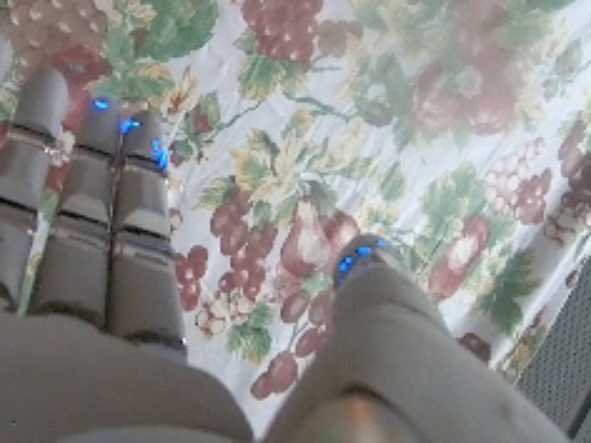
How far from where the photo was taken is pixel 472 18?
0.616 m

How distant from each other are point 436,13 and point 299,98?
0.166 m

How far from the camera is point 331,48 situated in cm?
54.3

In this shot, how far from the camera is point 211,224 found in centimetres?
51.2

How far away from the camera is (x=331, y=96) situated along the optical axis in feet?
1.812

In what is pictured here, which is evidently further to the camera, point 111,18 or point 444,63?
point 444,63

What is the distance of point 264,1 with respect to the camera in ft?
1.641

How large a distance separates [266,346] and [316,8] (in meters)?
0.301

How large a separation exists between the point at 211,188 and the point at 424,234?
0.244m

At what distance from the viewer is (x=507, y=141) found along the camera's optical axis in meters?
0.669

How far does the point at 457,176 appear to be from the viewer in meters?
0.645

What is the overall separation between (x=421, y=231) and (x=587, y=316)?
0.874 metres

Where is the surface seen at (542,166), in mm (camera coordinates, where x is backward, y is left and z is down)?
(-705, -255, -58)

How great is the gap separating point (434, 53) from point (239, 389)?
14.22 inches

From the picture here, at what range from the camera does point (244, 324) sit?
55.0cm

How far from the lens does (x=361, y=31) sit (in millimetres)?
556

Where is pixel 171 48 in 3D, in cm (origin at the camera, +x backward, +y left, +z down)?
(-46.4, 10.7, -13.7)

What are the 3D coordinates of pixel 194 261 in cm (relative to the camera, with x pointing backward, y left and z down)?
(-51.1, 9.5, 3.4)
